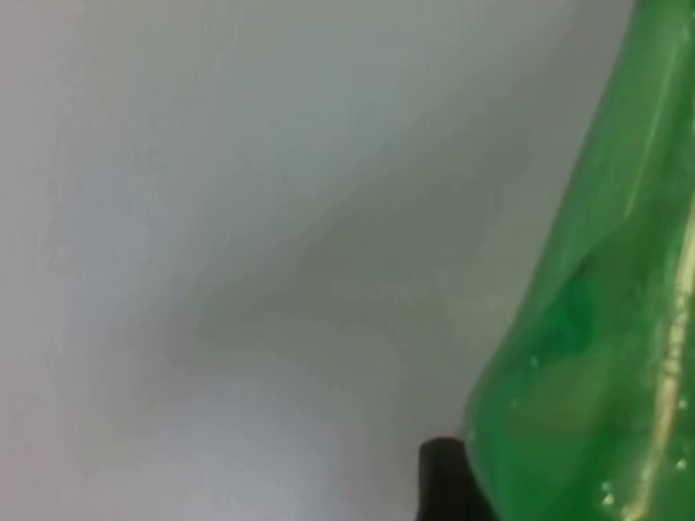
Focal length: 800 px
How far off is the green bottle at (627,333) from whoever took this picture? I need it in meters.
roughly 0.125 m
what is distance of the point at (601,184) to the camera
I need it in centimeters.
roughly 12.3 cm
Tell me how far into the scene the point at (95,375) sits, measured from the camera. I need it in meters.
roughly 0.127 m
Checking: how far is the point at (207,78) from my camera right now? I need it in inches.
roughly 4.7 in
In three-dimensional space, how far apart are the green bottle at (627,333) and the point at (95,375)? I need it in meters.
roughly 0.084 m
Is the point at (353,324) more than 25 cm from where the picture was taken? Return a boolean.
false
